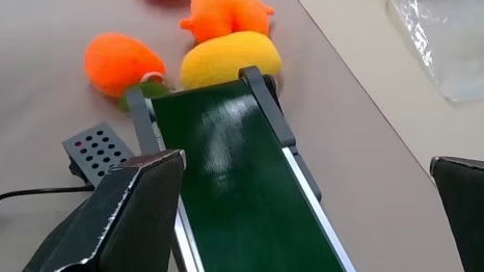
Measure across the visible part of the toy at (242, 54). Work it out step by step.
Real span ~ 9.4 cm
Endpoints: (181, 66), (276, 49)
Apparent span = sqrt((276 - 181)**2 + (66 - 49)**2) = 97 px
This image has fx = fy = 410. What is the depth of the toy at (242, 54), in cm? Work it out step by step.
Depth = focal length * real span / apparent span = 410 * 9.4 / 97 = 39.7 cm
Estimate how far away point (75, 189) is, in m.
0.299
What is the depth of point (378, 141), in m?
0.389
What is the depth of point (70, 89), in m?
0.392
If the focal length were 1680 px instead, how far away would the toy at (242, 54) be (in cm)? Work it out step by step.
Depth = focal length * real span / apparent span = 1680 * 9.4 / 97 = 162.8 cm
